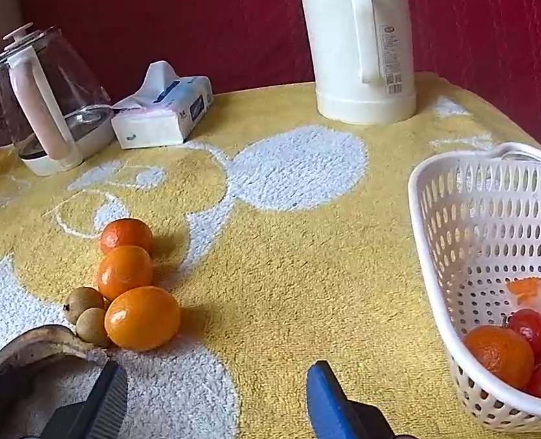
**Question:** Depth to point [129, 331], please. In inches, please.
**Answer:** 8.0 inches

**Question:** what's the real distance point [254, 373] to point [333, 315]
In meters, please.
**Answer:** 0.058 meters

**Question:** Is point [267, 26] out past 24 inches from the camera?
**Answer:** yes

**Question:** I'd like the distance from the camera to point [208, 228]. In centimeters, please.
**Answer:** 31.3 centimeters

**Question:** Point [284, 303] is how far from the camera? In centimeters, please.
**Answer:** 23.8 centimeters

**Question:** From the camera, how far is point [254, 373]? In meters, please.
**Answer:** 0.199 meters

